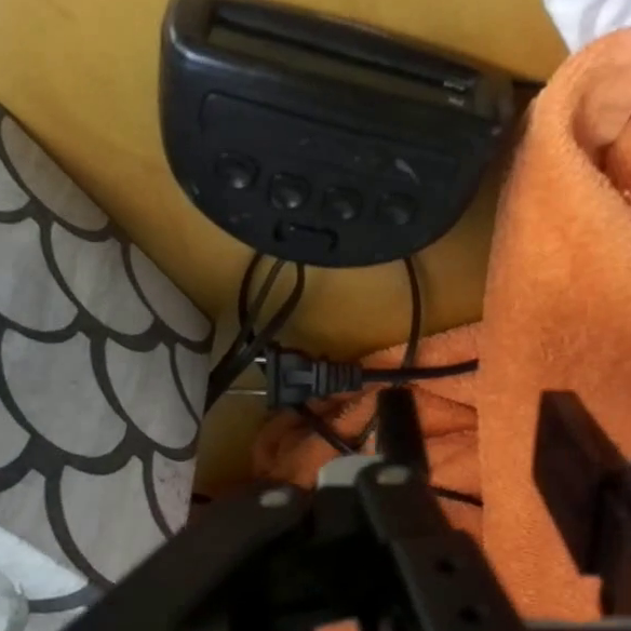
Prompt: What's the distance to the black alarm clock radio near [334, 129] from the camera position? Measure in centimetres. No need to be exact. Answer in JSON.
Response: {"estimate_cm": 21}

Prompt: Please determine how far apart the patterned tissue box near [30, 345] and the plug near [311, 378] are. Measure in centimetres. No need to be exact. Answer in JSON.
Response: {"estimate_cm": 11}

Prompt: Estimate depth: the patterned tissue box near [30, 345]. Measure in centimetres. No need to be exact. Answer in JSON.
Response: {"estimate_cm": 21}

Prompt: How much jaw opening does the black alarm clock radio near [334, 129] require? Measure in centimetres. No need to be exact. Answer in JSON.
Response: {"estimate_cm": 9}

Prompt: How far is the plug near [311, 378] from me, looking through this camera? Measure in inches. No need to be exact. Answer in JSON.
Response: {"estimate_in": 12}

